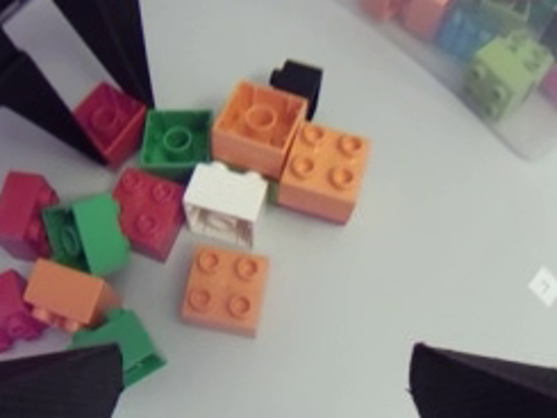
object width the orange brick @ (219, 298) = 1.2 inches
